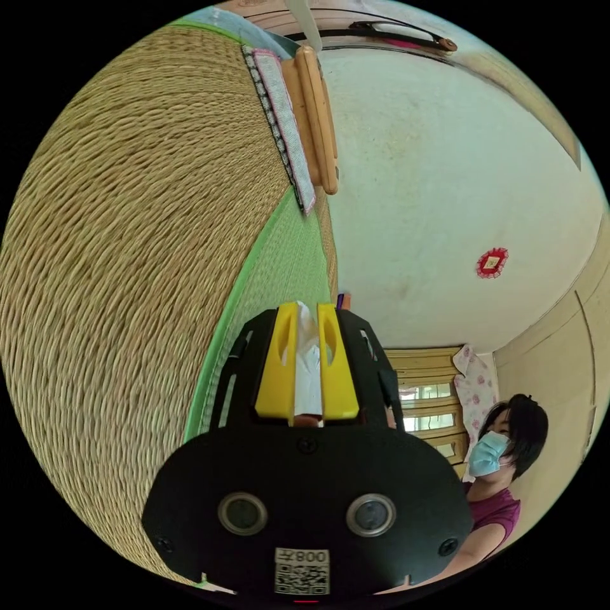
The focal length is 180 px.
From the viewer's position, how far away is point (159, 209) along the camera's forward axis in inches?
3.49

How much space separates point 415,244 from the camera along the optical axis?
101.8cm

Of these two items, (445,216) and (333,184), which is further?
(445,216)

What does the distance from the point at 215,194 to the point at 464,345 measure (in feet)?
10.768

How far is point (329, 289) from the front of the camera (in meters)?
0.969

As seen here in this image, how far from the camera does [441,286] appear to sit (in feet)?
4.173

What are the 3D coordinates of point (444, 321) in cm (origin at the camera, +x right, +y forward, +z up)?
(161.4, 171.9, -15.8)

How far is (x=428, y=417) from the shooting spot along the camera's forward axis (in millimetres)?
1852

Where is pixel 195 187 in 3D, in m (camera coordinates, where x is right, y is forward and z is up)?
(-0.098, 0.117, 0.106)

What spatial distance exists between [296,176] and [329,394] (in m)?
0.413

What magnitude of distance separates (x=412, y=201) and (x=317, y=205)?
23.26 inches

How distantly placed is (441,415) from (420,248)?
2.355 meters

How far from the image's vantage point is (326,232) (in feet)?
2.801

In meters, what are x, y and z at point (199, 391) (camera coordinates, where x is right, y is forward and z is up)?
(-0.092, 0.128, -0.072)

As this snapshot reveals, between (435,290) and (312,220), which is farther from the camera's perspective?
(435,290)

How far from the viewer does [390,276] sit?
4.304 feet

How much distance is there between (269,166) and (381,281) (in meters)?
1.331

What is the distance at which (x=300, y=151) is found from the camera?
1.008 feet

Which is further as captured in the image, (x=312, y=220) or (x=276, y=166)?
(x=312, y=220)

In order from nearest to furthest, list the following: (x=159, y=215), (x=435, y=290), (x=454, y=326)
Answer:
(x=159, y=215) → (x=435, y=290) → (x=454, y=326)

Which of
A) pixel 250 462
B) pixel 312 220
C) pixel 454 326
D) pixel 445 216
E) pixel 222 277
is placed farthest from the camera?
pixel 454 326

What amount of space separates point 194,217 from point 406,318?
2.054 m

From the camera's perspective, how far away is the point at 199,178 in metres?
0.118
